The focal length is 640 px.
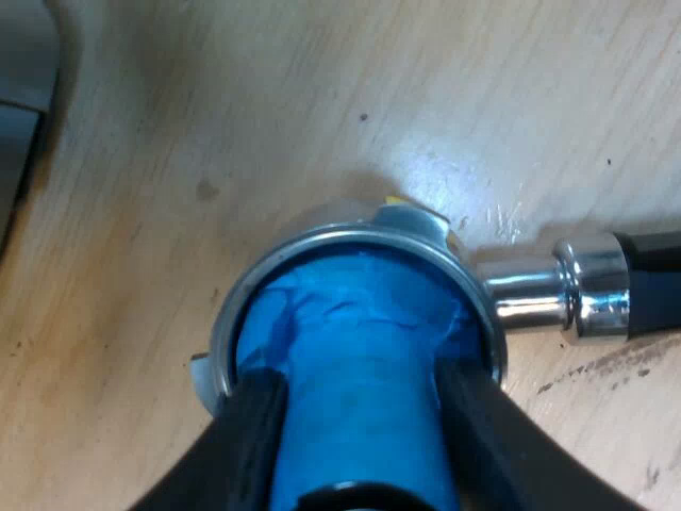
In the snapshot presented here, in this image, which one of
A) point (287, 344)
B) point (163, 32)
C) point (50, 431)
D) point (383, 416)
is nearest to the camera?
point (383, 416)

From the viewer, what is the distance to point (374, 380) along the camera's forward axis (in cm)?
9.4

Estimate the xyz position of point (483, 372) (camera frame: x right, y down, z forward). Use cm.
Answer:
(2.3, 1.7, 11.0)

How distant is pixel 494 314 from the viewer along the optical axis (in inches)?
4.76

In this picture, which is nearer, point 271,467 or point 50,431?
point 271,467

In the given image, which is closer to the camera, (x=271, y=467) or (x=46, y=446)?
(x=271, y=467)

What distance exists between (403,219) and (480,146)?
34mm

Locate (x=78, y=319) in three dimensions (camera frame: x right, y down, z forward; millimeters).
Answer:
(-65, 12, 156)

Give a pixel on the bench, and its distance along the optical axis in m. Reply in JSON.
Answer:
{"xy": [214, 129], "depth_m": 0.146}

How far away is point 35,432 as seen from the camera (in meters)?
0.162

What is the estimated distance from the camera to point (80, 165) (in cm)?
14.7

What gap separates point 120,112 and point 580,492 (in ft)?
0.395

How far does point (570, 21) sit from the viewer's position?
142mm

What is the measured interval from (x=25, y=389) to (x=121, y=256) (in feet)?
0.139

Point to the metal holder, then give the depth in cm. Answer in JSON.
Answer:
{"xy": [528, 293], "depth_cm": 13.7}

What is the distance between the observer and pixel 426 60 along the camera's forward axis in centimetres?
14.3

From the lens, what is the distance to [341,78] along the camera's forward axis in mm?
144

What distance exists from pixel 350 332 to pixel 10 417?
0.105 metres

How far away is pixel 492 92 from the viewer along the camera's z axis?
0.145 meters
